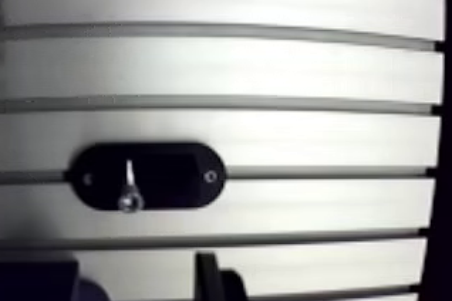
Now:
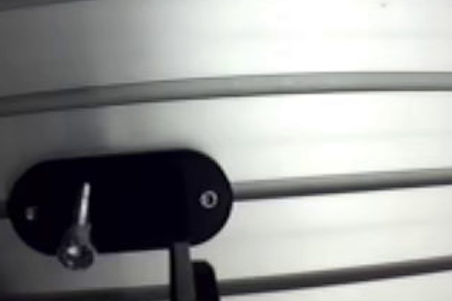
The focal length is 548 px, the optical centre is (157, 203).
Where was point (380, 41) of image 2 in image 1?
[333, 77]
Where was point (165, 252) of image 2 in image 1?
[177, 213]
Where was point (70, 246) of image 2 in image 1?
[126, 196]
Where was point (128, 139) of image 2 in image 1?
[157, 133]
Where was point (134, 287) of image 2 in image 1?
[153, 236]
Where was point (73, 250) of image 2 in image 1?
[127, 200]
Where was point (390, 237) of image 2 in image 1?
[332, 213]
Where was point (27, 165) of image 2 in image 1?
[86, 146]
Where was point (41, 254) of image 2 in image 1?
[92, 209]
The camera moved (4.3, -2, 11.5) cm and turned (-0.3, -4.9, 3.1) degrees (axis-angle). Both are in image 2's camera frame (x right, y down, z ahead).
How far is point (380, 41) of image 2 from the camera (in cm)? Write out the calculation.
In image 1: (333, 77)
Lens distortion: too large to triangulate
Depth ≈ 23.7 cm
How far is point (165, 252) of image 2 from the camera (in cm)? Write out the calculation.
In image 1: (177, 213)
Lens distortion: small
Corrected for the turn = (177, 213) rotated by (0.3, 4.9, -3.1) degrees = (225, 208)
Parallax in x = 225 − 165 = 60 px
Pixels from centre = 225 − 157 = 68 px
Depth = (focal length × move right − pixels from centre × move ahead) ÷ parallax = (548 × 4.3 − 68 × 11.5) ÷ 60 = (2356.4 − 782) ÷ 60 = 1574.4 ÷ 60 = 26.2 cm
